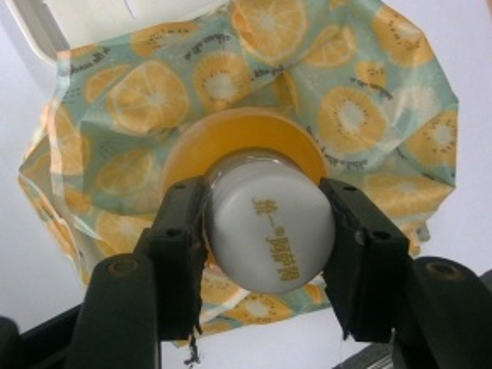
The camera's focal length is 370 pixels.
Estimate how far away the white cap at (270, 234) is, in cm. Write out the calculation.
Actual span ≈ 3.3 cm
Edge pixels: (270, 160), (270, 291)
Span in pixels = 291 - 160 = 131 px
Depth = focal length · actual span / span in pixels = 370 · 3.3 / 131 = 9.3 cm
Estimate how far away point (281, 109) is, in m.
0.288
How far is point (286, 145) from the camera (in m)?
0.134
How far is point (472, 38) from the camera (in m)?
0.324
